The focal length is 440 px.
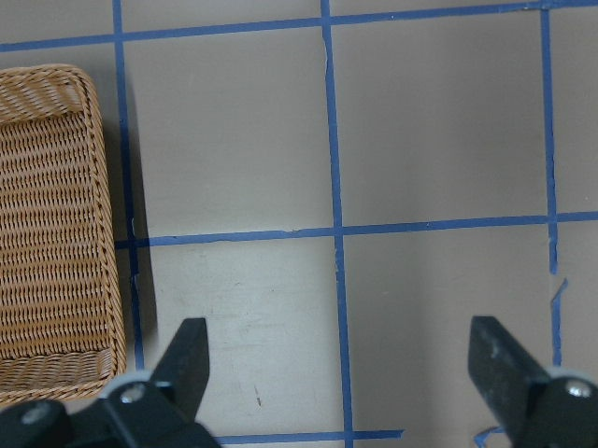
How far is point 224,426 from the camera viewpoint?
0.504 meters

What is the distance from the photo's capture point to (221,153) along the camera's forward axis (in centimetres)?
49.2

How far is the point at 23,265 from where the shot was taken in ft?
1.620

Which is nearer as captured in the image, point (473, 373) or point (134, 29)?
point (473, 373)

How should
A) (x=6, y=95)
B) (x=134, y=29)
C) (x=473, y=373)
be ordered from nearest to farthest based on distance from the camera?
(x=473, y=373) < (x=6, y=95) < (x=134, y=29)

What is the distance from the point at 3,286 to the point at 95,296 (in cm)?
10.8

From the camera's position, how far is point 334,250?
0.491m

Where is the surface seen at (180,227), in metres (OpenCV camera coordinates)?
(-0.143, 0.005, 0.497)

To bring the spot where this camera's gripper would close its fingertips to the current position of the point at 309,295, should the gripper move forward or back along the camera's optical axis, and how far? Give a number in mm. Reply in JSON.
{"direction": "forward", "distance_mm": 335}

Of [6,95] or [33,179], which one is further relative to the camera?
[33,179]

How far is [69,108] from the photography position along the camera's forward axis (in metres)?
0.481

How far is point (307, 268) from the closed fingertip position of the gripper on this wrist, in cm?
33.4

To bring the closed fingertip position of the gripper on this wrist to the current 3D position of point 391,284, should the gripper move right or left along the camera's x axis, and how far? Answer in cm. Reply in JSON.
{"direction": "right", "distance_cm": 8.4}

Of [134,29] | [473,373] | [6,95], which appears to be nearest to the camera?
[473,373]

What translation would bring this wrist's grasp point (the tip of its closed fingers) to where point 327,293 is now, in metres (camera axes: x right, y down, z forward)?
(0.012, 0.042, 0.334)

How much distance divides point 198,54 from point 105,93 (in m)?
0.115

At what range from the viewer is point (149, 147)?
1.622 feet

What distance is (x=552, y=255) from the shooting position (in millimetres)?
483

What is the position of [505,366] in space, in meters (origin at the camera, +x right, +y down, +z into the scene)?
(0.053, 0.039, 0.117)

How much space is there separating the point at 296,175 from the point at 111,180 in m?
0.211

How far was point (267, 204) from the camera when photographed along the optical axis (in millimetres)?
492

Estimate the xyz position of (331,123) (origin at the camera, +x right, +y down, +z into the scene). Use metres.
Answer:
(0.027, -0.110, 0.486)

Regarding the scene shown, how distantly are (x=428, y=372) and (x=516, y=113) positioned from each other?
0.305 m

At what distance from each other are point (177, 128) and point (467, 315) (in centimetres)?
38.7

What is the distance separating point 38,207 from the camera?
492 mm

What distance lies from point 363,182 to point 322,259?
9.8 centimetres
